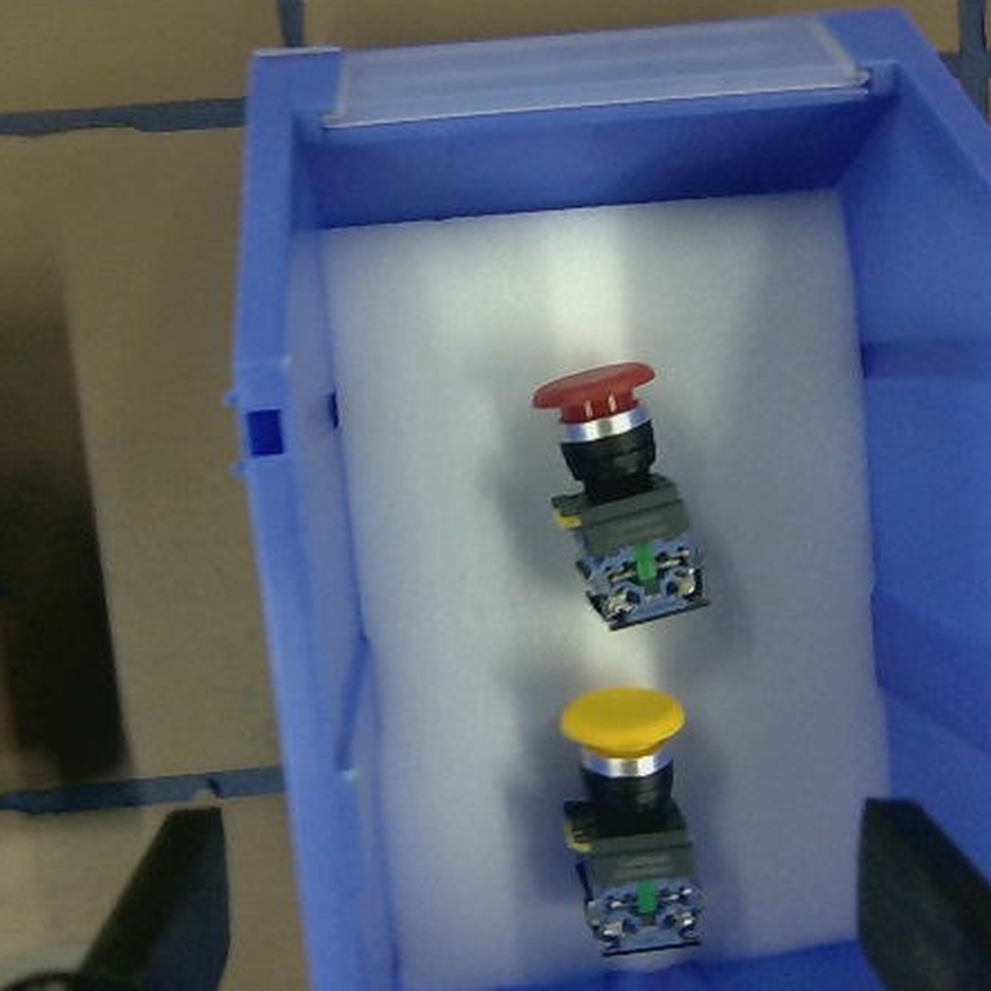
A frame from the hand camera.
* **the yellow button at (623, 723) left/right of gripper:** right
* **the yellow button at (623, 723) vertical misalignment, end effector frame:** down 46 mm
